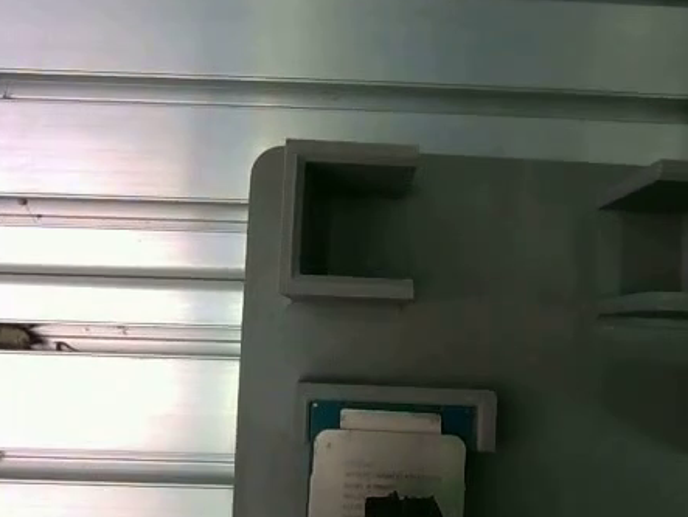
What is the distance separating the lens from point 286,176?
0.153 metres

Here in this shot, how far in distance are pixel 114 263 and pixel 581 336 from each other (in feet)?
0.484

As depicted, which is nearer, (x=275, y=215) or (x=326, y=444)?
(x=326, y=444)

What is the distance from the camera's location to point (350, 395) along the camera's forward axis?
0.173 metres

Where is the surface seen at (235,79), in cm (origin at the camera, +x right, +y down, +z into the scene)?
(-3.5, -5.7, 20.1)

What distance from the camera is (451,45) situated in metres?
0.201

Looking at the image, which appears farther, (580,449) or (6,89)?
(6,89)

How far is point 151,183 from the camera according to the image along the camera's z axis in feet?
0.649

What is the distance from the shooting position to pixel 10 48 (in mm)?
202

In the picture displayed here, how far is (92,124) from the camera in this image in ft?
0.654

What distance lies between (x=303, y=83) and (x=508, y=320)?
9.9 cm

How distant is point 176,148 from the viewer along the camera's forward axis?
0.651 feet

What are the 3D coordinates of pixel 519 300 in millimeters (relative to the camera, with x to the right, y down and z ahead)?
(54, 13, 187)

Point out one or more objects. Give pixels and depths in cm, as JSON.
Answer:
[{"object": "fixture plate", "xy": [567, 421], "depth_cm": 18.3}, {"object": "cpu", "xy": [368, 471], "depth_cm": 16.8}]

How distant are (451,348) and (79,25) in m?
0.157

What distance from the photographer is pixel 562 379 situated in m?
0.184

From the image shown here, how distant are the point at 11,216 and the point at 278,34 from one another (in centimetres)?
10.3
